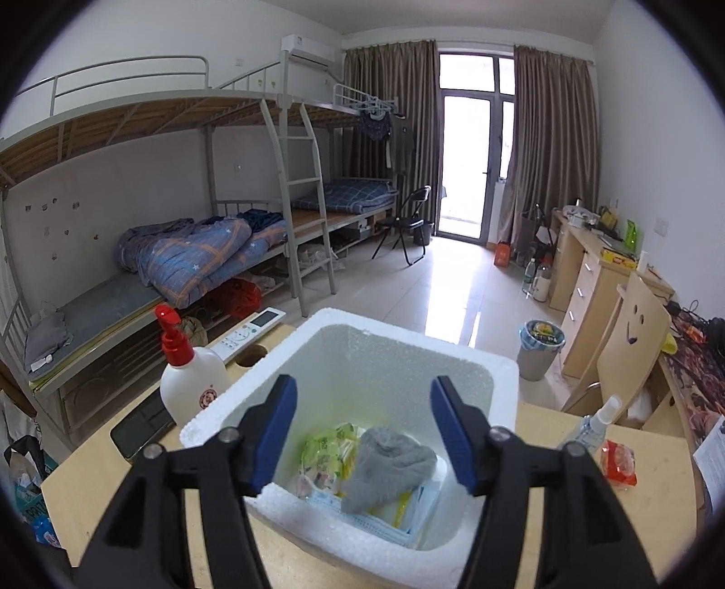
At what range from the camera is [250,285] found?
69.68 inches

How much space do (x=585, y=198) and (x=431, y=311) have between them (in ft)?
7.83

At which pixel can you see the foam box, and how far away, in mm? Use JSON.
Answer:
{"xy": [503, 385], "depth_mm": 170}

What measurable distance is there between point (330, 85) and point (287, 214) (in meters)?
2.73

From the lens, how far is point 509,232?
2.88 m

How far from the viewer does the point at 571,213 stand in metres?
1.88

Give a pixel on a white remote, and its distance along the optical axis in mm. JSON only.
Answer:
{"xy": [249, 333], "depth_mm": 455}

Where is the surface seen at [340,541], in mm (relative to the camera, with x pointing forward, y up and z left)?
(89, -101, 10)

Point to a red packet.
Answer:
(619, 462)

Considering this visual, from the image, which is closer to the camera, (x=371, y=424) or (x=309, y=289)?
(x=371, y=424)

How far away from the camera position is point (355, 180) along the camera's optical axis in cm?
329.7

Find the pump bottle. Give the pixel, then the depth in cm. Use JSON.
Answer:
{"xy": [190, 376], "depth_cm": 20.6}

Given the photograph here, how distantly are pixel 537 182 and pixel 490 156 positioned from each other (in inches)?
26.35

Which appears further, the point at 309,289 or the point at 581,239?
the point at 309,289

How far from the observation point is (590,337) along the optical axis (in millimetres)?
1141

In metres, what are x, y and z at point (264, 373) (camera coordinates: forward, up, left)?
(0.180, -0.045, 0.068)

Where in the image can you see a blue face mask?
(399, 528)

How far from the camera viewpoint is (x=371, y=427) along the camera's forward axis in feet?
0.89

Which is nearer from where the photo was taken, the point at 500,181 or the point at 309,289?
the point at 309,289

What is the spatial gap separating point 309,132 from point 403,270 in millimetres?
1475

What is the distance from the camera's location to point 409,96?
8.717 ft

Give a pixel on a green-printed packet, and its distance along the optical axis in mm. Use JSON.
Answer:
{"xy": [326, 453], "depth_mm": 230}

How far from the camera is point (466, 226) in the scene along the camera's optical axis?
3358mm
